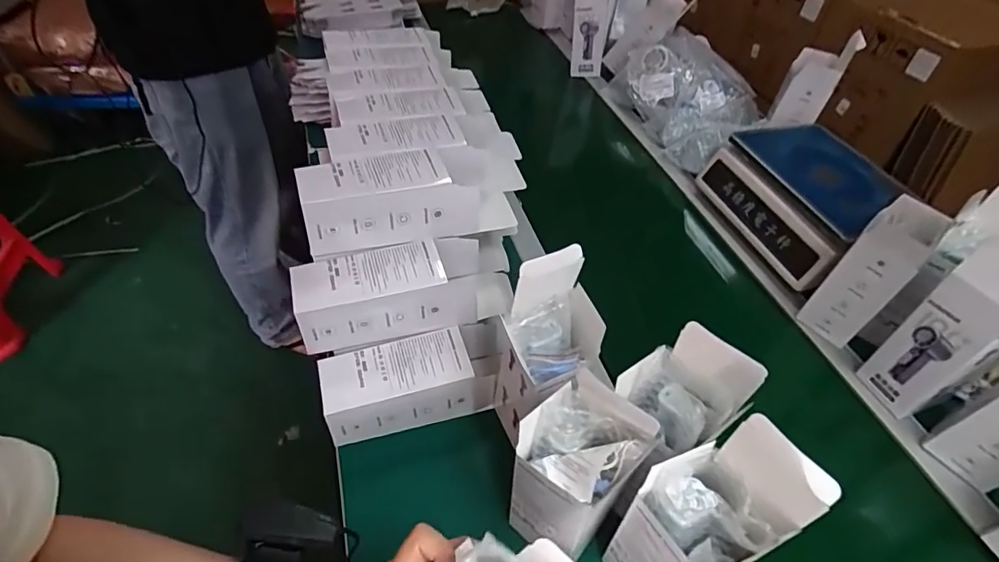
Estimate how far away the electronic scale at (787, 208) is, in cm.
82.3
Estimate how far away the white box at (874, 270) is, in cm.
67.0
